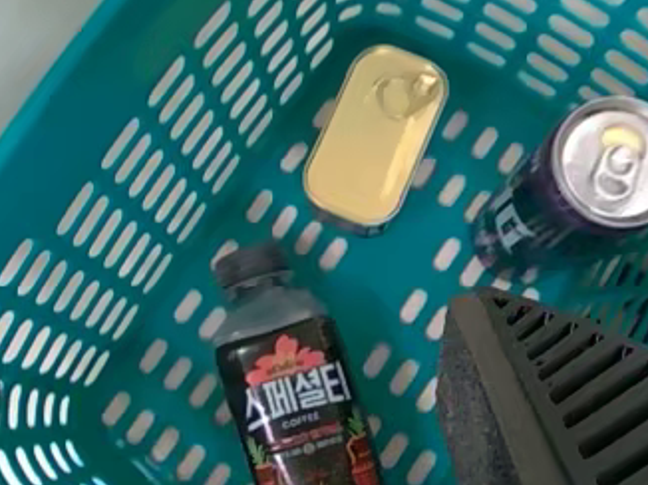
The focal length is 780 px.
**Question:** Before I go further, how long is the gold oblong tin? No need to be exact.
**Answer:** 4 inches

**Question:** width of the gold oblong tin? No need to be exact.
**Answer:** 2 inches

